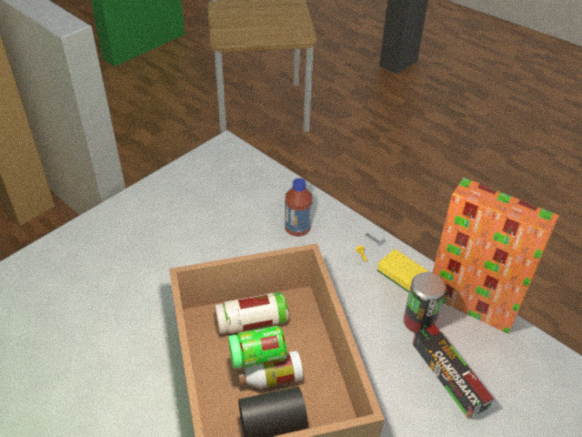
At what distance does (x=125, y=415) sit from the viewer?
119.4 cm

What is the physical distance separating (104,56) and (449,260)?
2635 mm

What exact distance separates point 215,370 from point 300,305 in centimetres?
22.8

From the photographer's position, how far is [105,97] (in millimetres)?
2138

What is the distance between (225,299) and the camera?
1.373 m

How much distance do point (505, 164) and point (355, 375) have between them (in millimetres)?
1994

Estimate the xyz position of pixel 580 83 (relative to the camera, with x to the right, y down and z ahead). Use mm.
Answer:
(1474, -687, 3369)

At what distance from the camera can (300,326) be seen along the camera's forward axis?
1.338 m

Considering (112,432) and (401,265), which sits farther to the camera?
(401,265)

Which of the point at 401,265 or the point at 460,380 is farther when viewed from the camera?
the point at 401,265

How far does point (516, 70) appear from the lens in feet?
11.298

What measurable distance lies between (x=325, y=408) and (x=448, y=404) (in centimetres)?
22.9

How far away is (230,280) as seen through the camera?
52.64 inches

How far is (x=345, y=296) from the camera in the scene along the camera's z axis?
1.399 meters

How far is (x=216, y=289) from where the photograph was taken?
4.410 feet

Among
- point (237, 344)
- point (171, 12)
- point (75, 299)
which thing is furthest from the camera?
point (171, 12)

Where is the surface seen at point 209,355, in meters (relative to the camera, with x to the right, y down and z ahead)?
(-0.158, 0.266, 1.285)

